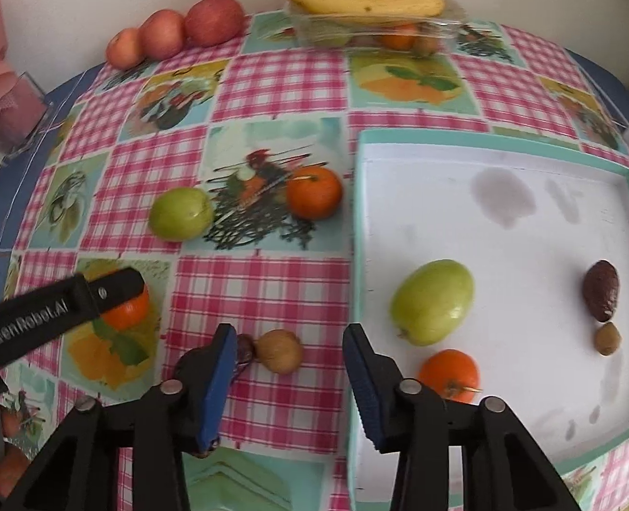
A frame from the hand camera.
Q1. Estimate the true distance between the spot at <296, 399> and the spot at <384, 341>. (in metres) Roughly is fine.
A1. 0.06 m

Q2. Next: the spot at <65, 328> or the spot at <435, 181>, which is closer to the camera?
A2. the spot at <65, 328>

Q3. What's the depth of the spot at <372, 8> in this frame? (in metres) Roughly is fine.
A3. 0.19 m

